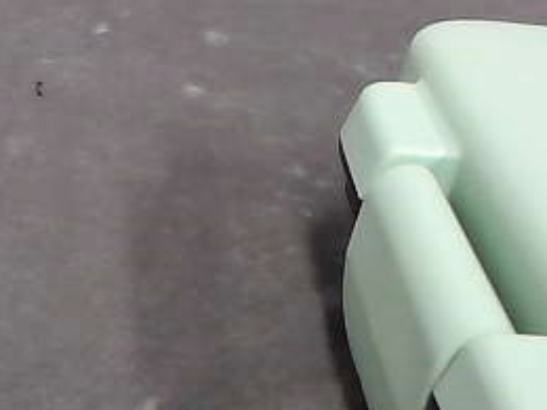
Determine whether pixel <325, 270> is located at a distance greater than 50 cm from the camera. Return a boolean. -> False
quick check: pixel <68, 64> or pixel <470, 15> closer to cam? -> Pixel <68, 64>
What's the camera depth reading for pixel <194, 156>? -> About 41.1 cm
Say the depth of pixel <325, 192>. -> About 40.4 cm
Estimate how far from the lens pixel <175, 116> is. -> About 44.2 cm
Distance from pixel <194, 156> to pixel <489, 198>? -> About 17.5 cm
what is distance of pixel <489, 198> to the camera -> About 26.2 cm
